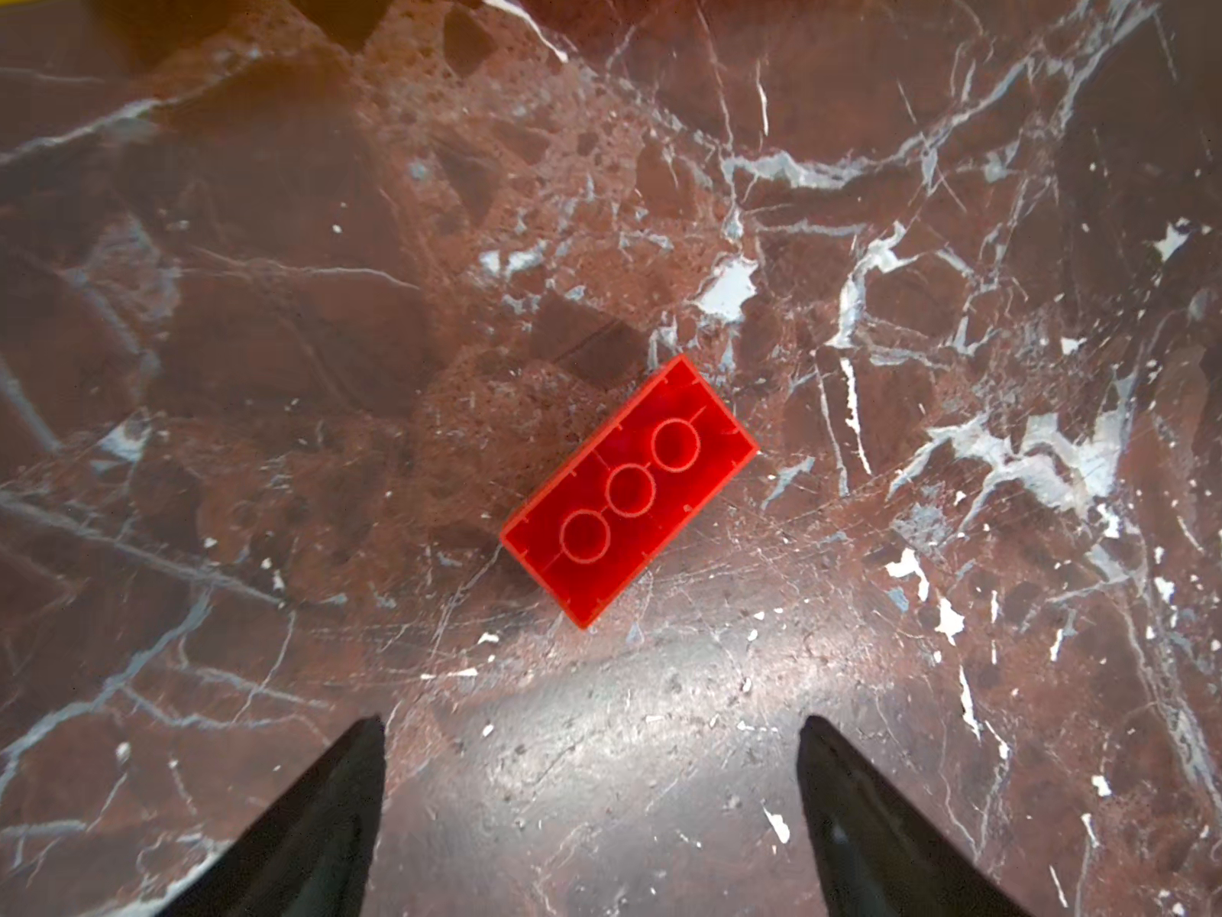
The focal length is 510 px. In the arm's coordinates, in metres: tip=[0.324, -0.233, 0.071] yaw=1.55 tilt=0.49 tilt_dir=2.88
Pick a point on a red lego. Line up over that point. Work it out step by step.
Red lego: pixel (621, 498)
Where the gripper would land: (565, 637)
Gap right in the picture ≈ 0.013 m
Gap up in the picture ≈ 0.040 m
Picture right, in the arm's axes = (cos(yaw), sin(yaw)) = (cos(1.55), sin(1.55)) = (0.021, 1.000)
Picture up, in the arm's axes = (-sin(yaw), cos(yaw)) = (-1.000, 0.021)
Move = gap right * picture right + gap up * picture up = 0.013 * (0.021, 1.000) + 0.040 * (-1.000, 0.021) = (-0.040, 0.014) m
New position = tip + move = (0.324, -0.233) + (-0.040, 0.014) = (0.284, -0.219) m
Length of the move = sqrt((-0.040)^2 + 0.014^2) = 0.042 m
Lined up to begin with (within 0.02 m)? 0.042 >= 0.02, so no
